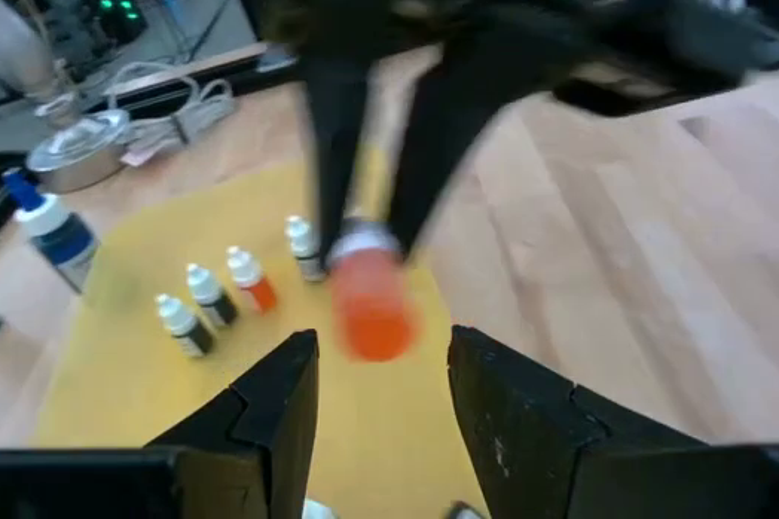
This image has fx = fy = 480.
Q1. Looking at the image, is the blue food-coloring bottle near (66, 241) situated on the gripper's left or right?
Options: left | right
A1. left

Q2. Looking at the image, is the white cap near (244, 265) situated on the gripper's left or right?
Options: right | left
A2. left

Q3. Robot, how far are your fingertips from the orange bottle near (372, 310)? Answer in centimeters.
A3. 0.8 centimeters

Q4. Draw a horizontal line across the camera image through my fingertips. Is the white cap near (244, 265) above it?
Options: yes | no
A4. yes

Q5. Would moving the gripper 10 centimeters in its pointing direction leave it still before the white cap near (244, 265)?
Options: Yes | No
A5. Yes

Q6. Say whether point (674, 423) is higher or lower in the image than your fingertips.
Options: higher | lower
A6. lower

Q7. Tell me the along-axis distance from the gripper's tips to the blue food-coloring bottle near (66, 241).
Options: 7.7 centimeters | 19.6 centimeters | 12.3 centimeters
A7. 19.6 centimeters

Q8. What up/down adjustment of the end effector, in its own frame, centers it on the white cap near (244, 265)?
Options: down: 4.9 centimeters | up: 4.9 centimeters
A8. down: 4.9 centimeters

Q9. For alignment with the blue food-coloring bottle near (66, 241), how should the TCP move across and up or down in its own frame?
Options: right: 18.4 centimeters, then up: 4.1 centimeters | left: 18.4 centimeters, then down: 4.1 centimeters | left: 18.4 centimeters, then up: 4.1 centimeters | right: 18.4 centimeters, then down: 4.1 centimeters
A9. left: 18.4 centimeters, then down: 4.1 centimeters

